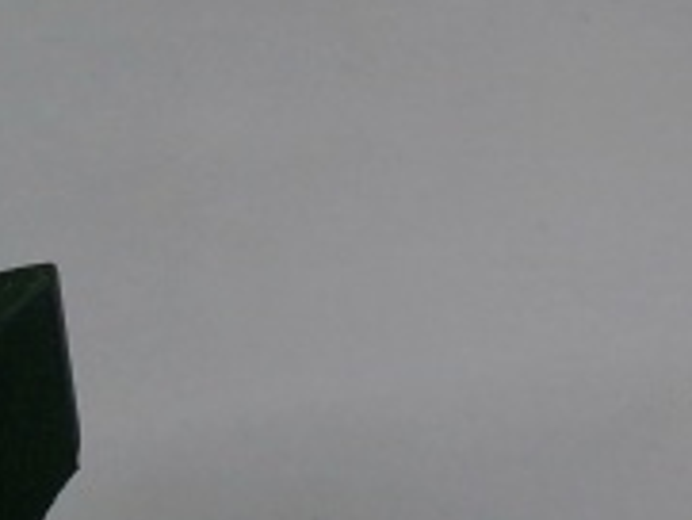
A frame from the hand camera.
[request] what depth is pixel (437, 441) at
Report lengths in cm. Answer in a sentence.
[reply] The camera sees pixel (437, 441) at a depth of 23.0 cm.
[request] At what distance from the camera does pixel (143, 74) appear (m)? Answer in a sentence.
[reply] The camera sees pixel (143, 74) at a depth of 0.317 m.
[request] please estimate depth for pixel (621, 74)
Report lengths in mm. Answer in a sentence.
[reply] In this image, the depth of pixel (621, 74) is roughly 351 mm.
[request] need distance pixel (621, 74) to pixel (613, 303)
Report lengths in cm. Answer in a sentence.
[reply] Pixel (621, 74) and pixel (613, 303) sit about 12.9 cm from each other.
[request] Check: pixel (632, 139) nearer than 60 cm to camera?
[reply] Yep.
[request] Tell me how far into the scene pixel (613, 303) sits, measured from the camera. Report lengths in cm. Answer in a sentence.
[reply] The distance between the lens and pixel (613, 303) is 26.8 cm.
